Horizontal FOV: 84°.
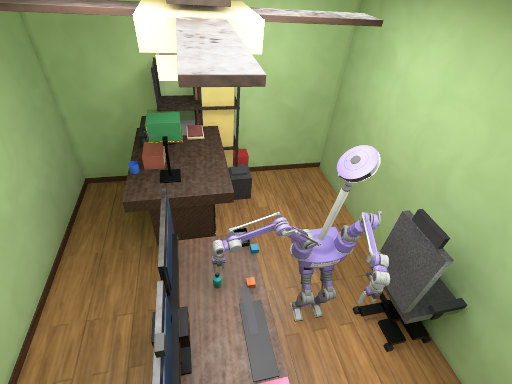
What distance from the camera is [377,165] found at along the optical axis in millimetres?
1556

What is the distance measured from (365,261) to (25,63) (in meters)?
3.925

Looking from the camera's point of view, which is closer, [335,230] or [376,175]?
[335,230]

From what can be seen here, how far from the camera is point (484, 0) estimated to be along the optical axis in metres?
1.876

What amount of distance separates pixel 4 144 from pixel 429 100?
3.449m

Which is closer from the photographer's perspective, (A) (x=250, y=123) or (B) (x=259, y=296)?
(B) (x=259, y=296)

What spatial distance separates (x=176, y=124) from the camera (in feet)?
7.518

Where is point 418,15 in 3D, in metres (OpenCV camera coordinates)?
(1.381, -1.500, 2.405)

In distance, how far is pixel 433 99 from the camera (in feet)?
7.647

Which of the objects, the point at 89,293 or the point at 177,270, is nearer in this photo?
the point at 177,270

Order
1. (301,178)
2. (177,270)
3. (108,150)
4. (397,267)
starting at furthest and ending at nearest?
(301,178) → (108,150) → (397,267) → (177,270)

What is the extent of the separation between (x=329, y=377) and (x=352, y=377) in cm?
18.9

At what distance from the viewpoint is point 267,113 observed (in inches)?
148.07

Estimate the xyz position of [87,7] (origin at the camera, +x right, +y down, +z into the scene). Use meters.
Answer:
(-0.610, -0.668, 1.026)

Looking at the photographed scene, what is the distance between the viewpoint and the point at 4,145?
221.7 centimetres

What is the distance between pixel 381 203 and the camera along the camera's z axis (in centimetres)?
310.0

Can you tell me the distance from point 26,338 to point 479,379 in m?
3.529

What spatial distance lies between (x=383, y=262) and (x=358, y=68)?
259.5cm

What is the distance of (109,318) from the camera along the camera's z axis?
8.184 ft

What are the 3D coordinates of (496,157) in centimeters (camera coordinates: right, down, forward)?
(160.3, -23.0, 188.7)

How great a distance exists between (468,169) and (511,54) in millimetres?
762

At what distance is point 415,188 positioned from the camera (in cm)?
260.4

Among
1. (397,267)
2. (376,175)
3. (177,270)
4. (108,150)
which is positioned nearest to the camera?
(177,270)
